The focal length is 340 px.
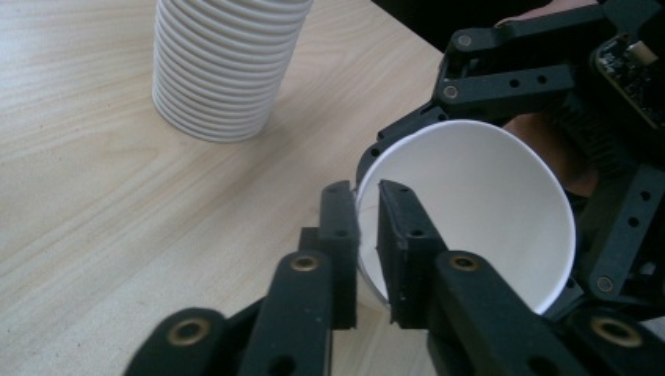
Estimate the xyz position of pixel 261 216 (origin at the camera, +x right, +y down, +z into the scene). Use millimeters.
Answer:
(-40, 16, 189)

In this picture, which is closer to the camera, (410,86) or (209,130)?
(209,130)

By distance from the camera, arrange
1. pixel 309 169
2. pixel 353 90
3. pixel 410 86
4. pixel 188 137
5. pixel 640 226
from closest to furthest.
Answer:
pixel 640 226, pixel 188 137, pixel 309 169, pixel 353 90, pixel 410 86

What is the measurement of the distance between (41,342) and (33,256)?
34 mm

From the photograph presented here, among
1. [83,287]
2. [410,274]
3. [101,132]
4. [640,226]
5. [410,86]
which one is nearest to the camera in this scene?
[410,274]

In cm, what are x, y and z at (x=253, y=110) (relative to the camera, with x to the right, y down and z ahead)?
(-4.7, -4.6, 20.2)

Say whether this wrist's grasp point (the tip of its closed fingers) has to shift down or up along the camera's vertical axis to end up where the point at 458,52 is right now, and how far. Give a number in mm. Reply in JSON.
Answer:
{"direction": "up", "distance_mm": 59}

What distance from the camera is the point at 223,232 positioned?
17.3cm

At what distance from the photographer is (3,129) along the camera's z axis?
15.7 cm

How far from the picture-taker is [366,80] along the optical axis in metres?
0.342

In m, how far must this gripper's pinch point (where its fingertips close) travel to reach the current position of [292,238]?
0.084

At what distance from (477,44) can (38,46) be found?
0.235m

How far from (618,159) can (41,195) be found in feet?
0.754

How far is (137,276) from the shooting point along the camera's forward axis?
0.473 ft

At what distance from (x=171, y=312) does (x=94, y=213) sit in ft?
0.188

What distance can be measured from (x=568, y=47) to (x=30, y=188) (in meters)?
0.230

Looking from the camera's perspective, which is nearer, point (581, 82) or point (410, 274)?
point (410, 274)

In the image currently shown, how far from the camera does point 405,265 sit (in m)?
0.072

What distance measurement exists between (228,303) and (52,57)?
0.175m

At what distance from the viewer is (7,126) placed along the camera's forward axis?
0.158 meters

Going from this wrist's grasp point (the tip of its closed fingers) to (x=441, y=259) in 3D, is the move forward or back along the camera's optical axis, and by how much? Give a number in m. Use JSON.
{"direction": "back", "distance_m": 0.046}

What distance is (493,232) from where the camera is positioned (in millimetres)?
106

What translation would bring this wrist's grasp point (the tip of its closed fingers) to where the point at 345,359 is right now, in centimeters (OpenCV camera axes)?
(-0.3, 7.3, 4.6)

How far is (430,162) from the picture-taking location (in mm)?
109

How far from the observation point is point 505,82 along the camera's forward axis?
12.4 centimetres

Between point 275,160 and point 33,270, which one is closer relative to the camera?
point 33,270

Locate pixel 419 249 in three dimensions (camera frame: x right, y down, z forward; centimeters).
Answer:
(1.8, 1.3, 7.1)
